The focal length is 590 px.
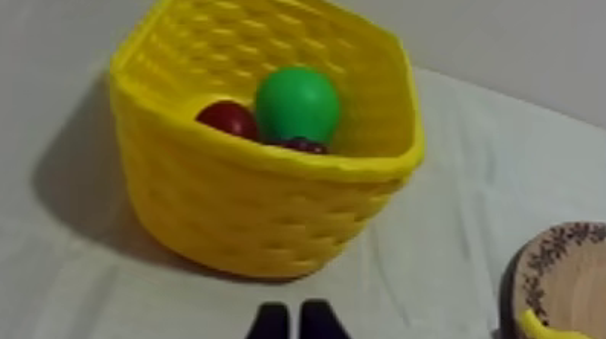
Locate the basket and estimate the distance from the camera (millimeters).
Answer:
[257, 184], 292 millimeters

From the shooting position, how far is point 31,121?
16.76 inches

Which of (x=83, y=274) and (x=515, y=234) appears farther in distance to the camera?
(x=515, y=234)

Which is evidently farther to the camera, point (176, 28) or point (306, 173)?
point (176, 28)

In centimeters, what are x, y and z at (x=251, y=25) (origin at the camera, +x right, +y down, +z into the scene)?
(-4.2, -11.8, 47.2)

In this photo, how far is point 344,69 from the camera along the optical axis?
1.532ft

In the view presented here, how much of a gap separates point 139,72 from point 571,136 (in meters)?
0.502

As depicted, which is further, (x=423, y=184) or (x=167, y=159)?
(x=423, y=184)

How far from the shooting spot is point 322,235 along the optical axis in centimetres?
33.1

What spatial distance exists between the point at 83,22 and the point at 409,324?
43.9cm

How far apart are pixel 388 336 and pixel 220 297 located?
0.344 ft

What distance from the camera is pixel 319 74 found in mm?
451

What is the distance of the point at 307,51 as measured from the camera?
47.9 cm

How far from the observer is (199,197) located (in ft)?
0.998

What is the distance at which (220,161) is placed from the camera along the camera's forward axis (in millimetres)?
284

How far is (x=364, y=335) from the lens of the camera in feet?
1.132

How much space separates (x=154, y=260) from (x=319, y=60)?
8.63 inches

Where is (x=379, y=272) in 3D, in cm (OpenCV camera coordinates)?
(5.2, 6.9, 39.2)
